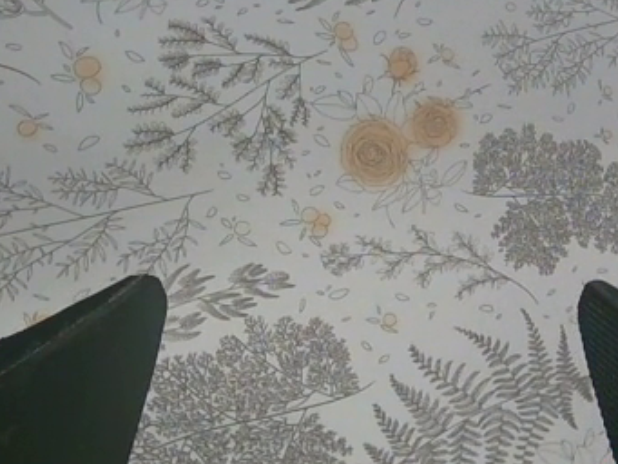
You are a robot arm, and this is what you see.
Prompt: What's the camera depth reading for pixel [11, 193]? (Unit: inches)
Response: ~14.1 inches.

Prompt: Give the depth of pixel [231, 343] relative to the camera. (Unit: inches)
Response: ~14.7 inches.

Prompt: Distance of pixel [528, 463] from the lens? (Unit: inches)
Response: ~15.8 inches.

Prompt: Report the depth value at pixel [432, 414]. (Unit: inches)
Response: ~15.4 inches.

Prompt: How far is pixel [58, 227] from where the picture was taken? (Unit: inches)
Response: ~14.2 inches.

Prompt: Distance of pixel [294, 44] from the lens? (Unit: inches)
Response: ~15.5 inches.

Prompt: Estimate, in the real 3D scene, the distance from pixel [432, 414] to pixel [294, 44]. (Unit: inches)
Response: ~8.6 inches.

